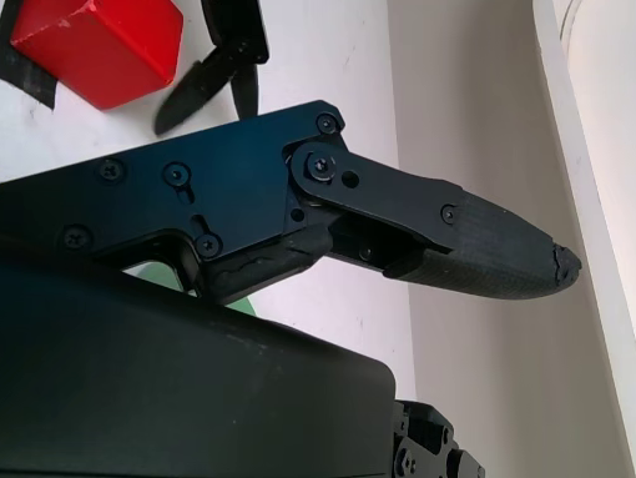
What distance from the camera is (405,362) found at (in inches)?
25.46

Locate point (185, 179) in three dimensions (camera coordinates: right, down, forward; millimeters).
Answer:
(-21, -10, 80)

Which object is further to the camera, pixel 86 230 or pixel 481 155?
pixel 481 155

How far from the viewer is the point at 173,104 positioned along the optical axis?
0.292 meters

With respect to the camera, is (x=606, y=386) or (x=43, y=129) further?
(x=606, y=386)

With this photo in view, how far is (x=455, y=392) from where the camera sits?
0.633 meters

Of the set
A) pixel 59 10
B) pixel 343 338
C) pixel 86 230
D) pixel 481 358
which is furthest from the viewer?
pixel 481 358

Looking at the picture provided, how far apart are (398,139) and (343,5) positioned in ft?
0.815

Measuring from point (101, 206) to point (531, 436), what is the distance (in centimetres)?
62.8

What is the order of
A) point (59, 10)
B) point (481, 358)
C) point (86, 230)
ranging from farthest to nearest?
point (481, 358)
point (59, 10)
point (86, 230)

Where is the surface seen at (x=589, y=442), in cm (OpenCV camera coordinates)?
(31.2, 23.4, 53.5)

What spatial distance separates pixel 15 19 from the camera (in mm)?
224

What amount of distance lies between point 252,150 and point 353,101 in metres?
0.594

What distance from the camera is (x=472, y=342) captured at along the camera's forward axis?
0.639 meters

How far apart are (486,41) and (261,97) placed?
57.3 cm

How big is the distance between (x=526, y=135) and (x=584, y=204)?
0.193 m

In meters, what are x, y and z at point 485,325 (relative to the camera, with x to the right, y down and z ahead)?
(0.223, 0.114, 0.636)

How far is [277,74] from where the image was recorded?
454mm

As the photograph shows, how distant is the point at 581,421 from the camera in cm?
54.6

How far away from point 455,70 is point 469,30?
8.0 centimetres

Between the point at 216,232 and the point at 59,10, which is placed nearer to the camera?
the point at 216,232

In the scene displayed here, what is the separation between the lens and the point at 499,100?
0.781 m

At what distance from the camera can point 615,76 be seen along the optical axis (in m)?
0.699
